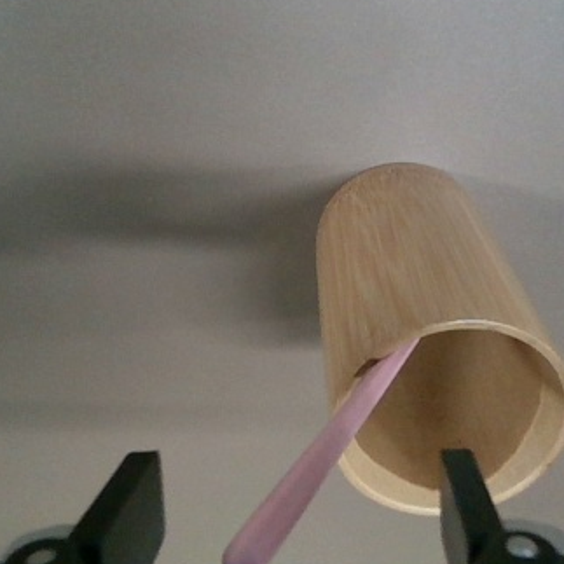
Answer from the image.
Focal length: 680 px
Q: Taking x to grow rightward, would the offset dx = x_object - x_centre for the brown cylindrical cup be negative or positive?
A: positive
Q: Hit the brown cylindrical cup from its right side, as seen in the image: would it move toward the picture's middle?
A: yes
